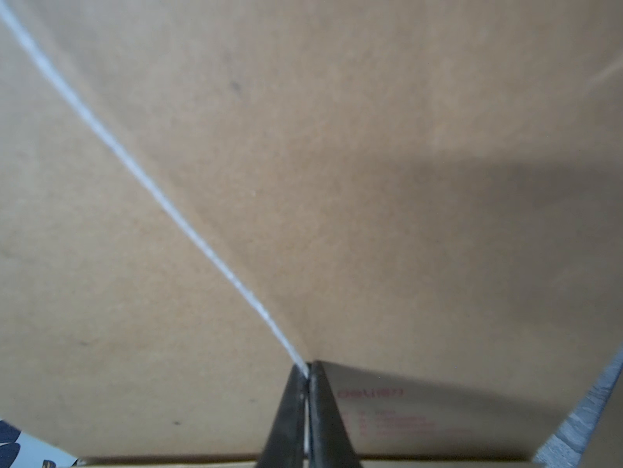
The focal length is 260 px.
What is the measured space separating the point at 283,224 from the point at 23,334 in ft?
0.330

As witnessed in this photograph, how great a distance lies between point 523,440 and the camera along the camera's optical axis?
129 mm

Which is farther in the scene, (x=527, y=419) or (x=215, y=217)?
(x=527, y=419)

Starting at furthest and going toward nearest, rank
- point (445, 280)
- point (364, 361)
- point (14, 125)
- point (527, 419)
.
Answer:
1. point (527, 419)
2. point (364, 361)
3. point (445, 280)
4. point (14, 125)

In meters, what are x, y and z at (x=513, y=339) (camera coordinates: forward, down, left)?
(0.087, 0.032, -0.066)

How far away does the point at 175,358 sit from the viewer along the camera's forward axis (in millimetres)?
95

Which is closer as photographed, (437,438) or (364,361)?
(364,361)

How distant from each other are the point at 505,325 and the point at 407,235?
0.049 meters

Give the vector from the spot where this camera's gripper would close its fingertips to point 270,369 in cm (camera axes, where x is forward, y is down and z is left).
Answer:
(0.2, -0.2, 1.5)

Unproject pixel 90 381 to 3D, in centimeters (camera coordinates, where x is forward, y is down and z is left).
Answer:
(10.4, 5.5, 8.8)

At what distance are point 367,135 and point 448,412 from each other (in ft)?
0.389

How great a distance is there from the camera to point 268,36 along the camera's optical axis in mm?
44

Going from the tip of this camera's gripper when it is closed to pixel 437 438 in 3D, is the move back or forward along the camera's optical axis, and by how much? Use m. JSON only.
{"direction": "forward", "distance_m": 0.032}

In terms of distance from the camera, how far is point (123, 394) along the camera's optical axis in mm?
110

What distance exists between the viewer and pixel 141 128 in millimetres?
52

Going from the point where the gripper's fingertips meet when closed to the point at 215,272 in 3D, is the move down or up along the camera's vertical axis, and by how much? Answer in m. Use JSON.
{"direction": "up", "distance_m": 0.039}

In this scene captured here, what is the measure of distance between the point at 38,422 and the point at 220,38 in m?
0.184

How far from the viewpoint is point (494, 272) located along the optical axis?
2.81 inches

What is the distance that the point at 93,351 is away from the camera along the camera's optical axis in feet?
0.306

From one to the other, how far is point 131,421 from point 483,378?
15.5 centimetres

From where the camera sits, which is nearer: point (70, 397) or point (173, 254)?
point (173, 254)

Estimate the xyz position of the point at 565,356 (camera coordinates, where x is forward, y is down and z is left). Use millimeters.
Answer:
(92, 39, -87)

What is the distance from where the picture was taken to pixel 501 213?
0.200 feet

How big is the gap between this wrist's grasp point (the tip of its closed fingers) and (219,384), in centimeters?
3.8

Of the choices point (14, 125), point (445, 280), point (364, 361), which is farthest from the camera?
point (364, 361)

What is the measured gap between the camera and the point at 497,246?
0.066m

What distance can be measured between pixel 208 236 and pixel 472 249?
0.067 metres
